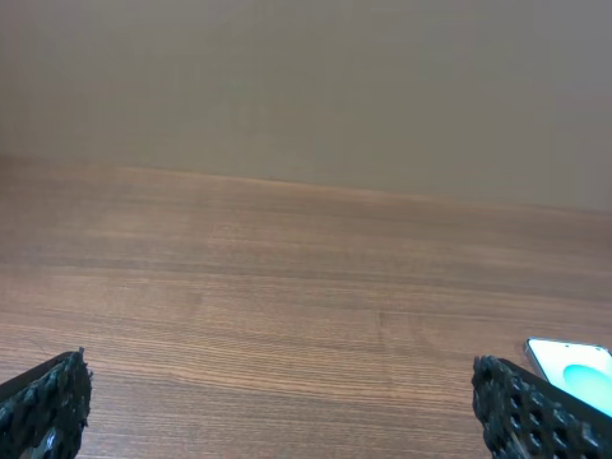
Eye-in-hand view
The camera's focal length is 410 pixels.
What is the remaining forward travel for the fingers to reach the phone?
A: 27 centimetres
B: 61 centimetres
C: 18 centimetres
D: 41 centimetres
C
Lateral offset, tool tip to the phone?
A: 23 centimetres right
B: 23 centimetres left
A
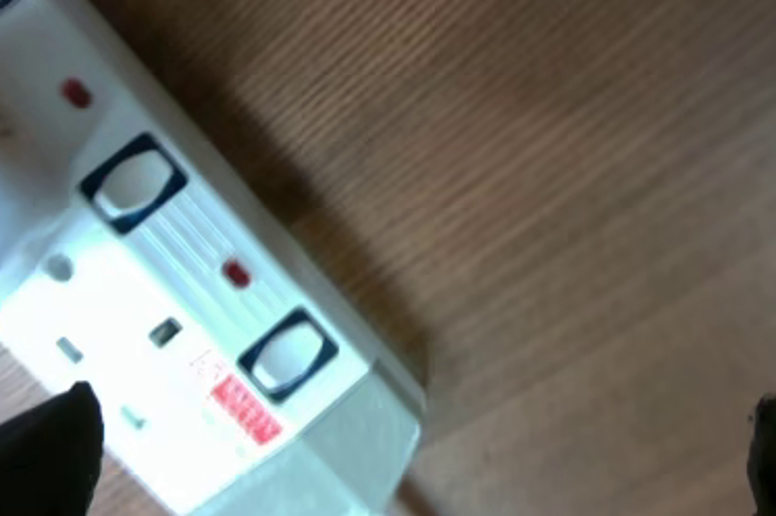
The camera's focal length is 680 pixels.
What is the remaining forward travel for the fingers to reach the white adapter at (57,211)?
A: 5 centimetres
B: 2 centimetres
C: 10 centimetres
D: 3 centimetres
A
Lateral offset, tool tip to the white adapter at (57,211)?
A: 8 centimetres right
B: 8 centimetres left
B
